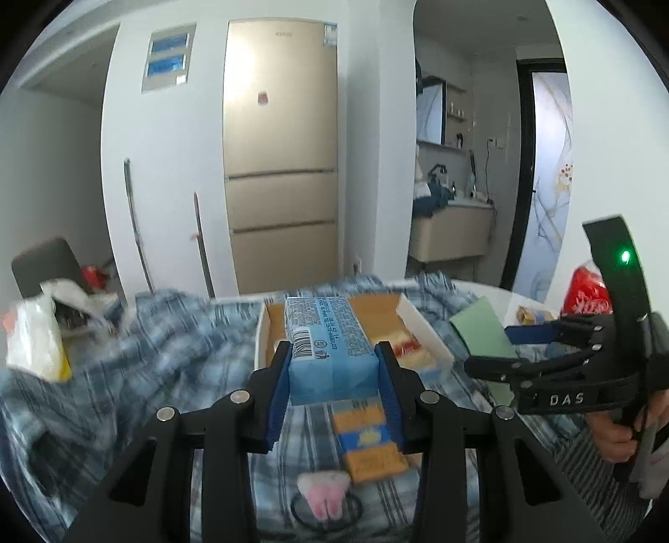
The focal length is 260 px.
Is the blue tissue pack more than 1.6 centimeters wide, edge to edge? yes
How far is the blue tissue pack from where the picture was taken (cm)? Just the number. 10.6
